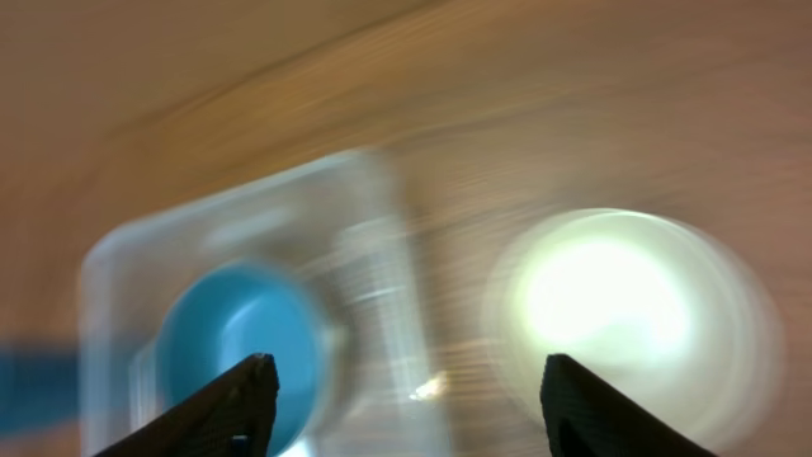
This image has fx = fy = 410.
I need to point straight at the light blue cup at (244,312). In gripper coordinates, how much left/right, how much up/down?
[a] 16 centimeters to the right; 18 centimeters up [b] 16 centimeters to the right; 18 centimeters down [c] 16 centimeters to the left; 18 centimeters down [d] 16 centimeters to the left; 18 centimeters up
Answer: [c]
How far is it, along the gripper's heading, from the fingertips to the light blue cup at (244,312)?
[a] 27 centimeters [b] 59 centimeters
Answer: [a]
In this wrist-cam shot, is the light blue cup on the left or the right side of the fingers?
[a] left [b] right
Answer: [a]
